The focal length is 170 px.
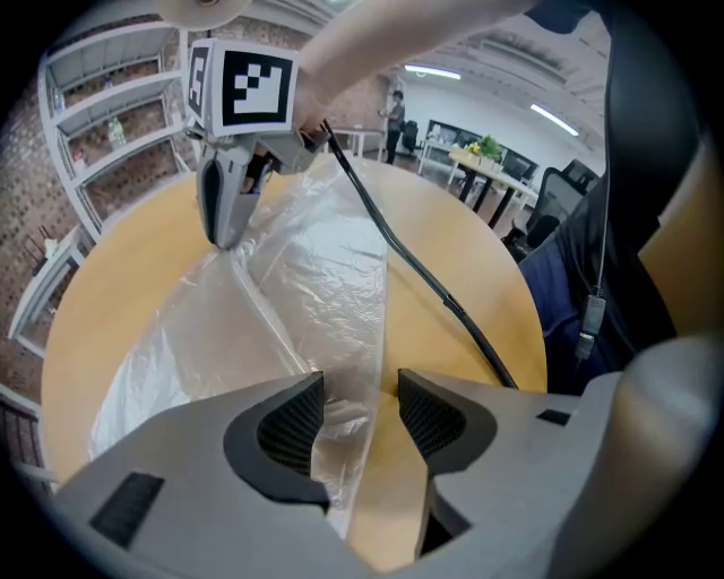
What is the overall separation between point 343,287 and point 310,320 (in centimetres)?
4.2

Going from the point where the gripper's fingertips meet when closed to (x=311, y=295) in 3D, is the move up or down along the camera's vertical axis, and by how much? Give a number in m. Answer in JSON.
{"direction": "up", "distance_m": 0.045}

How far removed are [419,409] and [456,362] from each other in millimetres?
68

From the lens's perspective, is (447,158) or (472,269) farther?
(447,158)

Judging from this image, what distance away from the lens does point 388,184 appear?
34.5cm

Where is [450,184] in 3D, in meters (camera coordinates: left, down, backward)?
(-2.108, -2.330, -3.319)

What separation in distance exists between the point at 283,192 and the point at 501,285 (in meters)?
0.369

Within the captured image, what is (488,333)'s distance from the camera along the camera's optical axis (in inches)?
5.44

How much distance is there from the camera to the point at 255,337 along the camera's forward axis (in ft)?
0.373

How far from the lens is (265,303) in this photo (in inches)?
5.23

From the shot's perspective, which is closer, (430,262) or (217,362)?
(217,362)

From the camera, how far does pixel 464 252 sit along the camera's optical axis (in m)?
0.214

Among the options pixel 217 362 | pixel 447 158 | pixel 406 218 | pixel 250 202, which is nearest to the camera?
pixel 217 362

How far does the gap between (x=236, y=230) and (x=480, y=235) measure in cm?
35.7

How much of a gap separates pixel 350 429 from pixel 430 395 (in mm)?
59

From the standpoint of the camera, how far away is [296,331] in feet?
0.401

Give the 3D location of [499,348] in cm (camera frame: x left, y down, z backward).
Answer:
(-13.1, 5.9, -12.8)

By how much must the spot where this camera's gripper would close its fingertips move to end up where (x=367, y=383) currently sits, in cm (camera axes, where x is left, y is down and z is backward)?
(0.3, 1.3, 0.4)

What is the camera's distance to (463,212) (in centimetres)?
30.6

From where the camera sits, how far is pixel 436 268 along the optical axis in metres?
0.185

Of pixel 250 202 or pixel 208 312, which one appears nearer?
pixel 208 312

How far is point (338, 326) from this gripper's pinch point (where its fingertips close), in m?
0.038

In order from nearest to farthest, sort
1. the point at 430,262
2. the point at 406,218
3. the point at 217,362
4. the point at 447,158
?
the point at 217,362, the point at 430,262, the point at 406,218, the point at 447,158

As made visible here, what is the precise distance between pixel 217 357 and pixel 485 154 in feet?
5.927

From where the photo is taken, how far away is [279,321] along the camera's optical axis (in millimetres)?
125

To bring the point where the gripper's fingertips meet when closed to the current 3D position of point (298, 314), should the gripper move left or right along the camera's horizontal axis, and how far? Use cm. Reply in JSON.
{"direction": "left", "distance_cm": 5.7}

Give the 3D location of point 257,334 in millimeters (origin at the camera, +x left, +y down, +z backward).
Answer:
(77, 37, -116)
